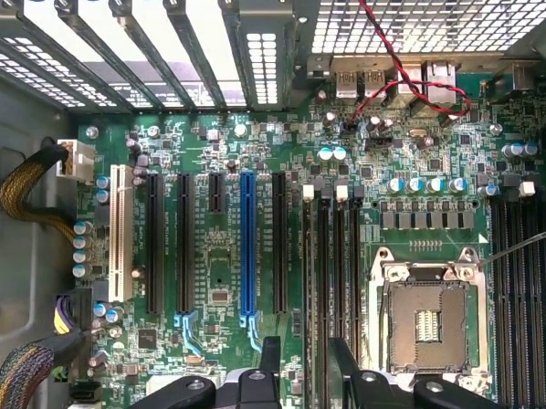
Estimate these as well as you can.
pixel of the motherboard: 213,263
distance camera to pixel 498,235: 0.228 meters.
farther object (pixel 145,120 | pixel 15,354): Pixel 145,120.
